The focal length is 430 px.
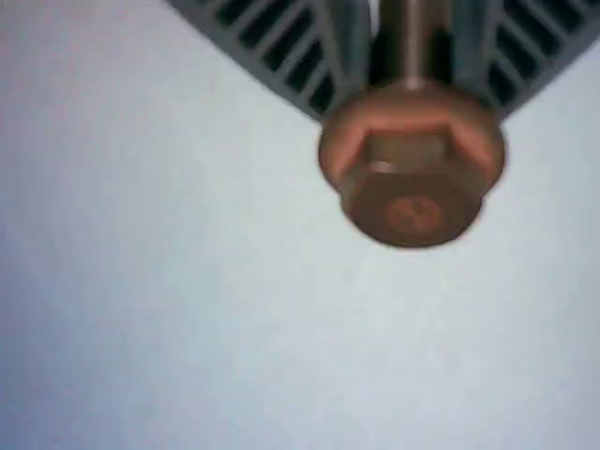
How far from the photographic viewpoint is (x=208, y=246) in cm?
25.3

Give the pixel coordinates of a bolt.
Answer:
(412, 179)

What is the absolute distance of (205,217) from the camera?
0.816 ft

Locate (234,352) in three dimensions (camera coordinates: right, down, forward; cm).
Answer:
(-3.5, 8.3, 26.8)

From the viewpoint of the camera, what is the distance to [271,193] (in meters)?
0.243

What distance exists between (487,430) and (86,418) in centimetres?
26.2

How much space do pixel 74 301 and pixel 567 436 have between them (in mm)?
323

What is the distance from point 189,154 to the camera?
0.240m

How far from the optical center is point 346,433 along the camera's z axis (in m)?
0.276

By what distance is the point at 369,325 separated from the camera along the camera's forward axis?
0.259 m

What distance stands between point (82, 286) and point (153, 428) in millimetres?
107

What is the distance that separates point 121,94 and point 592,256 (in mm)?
278

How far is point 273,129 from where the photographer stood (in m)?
0.234

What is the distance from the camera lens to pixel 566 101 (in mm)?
221

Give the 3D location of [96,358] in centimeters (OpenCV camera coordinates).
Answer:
(-12.4, 8.9, 27.5)
